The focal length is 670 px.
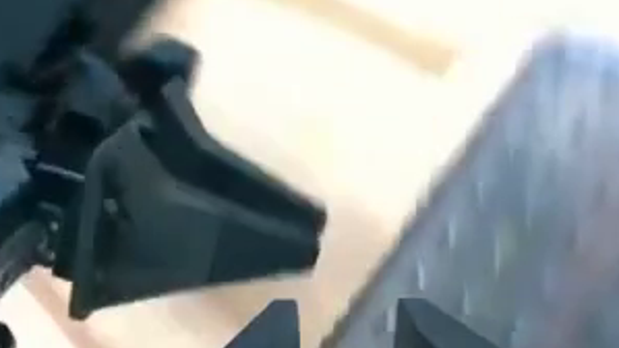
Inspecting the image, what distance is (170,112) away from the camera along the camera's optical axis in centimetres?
24.1

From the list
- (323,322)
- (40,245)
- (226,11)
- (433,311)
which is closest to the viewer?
(433,311)

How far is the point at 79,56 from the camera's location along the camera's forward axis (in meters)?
0.216

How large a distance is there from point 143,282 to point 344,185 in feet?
0.410

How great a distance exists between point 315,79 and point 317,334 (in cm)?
12.9

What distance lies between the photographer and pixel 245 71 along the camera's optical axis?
365 mm

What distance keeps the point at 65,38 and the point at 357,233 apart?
146 millimetres

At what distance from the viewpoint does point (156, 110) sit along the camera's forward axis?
0.801 ft

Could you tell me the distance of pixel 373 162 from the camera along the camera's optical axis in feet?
1.001

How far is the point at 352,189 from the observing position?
0.304 meters

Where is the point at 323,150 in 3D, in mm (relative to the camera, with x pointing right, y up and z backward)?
(7, 11, -320)

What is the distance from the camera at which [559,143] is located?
214 millimetres

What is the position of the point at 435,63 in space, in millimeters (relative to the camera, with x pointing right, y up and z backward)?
(58, 50, -314)

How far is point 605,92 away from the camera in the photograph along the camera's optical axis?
0.702 feet

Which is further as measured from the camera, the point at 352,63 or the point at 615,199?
the point at 352,63

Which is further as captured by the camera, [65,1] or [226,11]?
[226,11]

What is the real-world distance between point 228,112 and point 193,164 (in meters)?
0.122

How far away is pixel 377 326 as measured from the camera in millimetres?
212

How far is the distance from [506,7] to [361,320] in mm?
171

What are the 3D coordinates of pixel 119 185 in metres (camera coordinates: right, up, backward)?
(-0.054, -0.003, -0.190)

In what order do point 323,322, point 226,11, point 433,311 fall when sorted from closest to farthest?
point 433,311 → point 323,322 → point 226,11

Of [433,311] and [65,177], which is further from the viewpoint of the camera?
[65,177]

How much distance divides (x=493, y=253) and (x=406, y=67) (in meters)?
0.134
